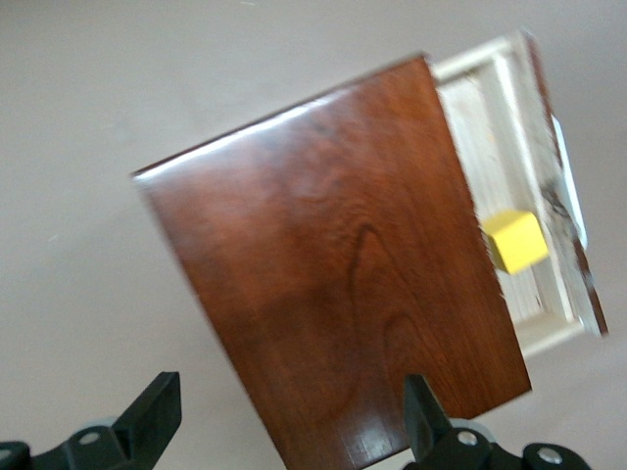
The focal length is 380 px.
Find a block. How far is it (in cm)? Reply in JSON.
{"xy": [516, 242], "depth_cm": 40.0}
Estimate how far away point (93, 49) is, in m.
0.46
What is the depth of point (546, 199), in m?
0.40
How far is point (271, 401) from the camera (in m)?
0.35
